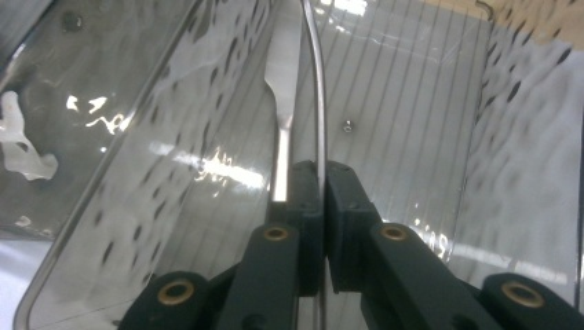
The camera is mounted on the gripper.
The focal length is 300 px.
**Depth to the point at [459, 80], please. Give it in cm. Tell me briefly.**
Somewhere near 19.5 centimeters.

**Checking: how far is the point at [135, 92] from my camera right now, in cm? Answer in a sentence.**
I'd say 17.2 centimeters.

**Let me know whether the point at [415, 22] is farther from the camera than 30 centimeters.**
No

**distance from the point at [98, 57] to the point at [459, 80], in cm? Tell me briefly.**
Estimated: 20.7 centimeters.

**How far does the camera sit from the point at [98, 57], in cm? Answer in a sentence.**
The camera is 13.8 centimeters from the point at [98, 57].

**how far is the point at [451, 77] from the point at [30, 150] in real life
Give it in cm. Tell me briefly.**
Somewhere around 23.0 centimeters.

